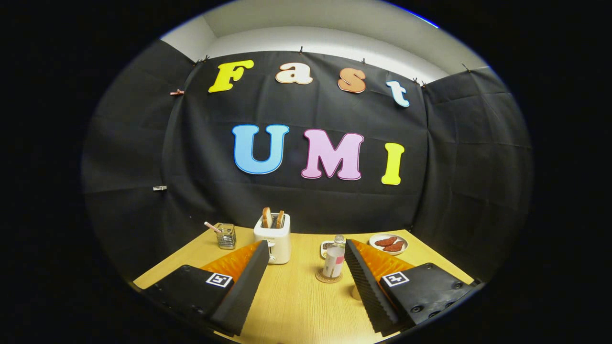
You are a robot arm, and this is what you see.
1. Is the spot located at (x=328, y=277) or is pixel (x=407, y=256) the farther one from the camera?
Pixel (x=407, y=256).
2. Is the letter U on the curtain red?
No, it's blue.
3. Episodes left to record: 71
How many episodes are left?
71 episodes
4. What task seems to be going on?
Possibly handling items on a breakfast table.
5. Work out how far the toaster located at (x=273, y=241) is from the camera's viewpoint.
17.7 inches.
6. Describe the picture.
A fisheye view shows a two-jawed gripper over a wooden table with a white toaster holding bread, a bottle and a plate of food, in front of a black curtain with colourful letters.
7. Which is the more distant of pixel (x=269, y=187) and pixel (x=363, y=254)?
Pixel (x=269, y=187).
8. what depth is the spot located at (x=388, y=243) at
24.2 inches.
